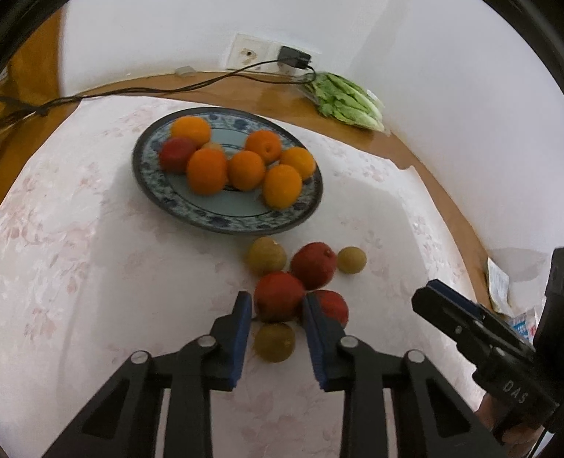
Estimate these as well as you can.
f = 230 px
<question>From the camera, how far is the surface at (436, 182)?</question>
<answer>510 mm</answer>
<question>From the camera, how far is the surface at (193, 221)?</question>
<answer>139 mm</answer>
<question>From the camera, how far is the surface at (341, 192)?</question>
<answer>251 mm</answer>
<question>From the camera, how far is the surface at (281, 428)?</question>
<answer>96 mm</answer>
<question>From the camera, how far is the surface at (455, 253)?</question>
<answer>291 mm</answer>
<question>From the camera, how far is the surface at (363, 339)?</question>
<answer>155 mm</answer>
